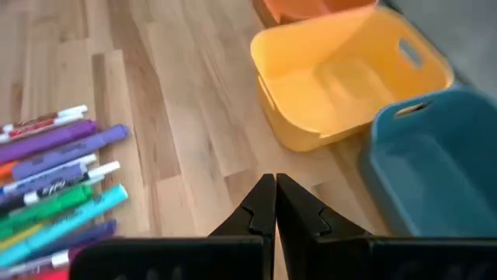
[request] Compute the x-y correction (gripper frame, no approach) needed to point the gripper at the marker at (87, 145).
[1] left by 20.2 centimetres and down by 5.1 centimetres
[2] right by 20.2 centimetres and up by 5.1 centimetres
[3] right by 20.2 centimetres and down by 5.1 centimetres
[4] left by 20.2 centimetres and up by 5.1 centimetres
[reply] 1
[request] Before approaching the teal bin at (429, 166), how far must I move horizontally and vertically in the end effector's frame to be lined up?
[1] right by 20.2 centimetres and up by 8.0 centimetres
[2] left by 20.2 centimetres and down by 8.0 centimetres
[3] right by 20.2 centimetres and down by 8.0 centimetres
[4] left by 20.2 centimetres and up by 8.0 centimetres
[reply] 3
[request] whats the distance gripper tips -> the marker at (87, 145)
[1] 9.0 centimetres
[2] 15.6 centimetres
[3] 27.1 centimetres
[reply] 3
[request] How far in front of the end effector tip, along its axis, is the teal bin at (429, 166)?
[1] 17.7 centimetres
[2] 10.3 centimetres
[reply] 1
